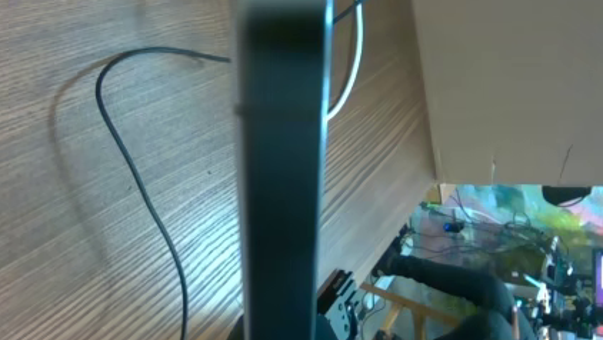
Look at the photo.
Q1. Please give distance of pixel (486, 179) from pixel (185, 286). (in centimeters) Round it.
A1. ~67 cm

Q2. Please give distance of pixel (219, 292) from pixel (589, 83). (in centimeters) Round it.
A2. ~66 cm

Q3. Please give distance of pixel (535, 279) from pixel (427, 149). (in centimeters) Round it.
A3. ~157 cm

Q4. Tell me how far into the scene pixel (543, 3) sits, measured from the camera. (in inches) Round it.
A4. ~29 in

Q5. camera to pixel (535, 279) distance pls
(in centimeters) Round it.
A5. ~214 cm

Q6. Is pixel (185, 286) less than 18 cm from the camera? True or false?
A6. False

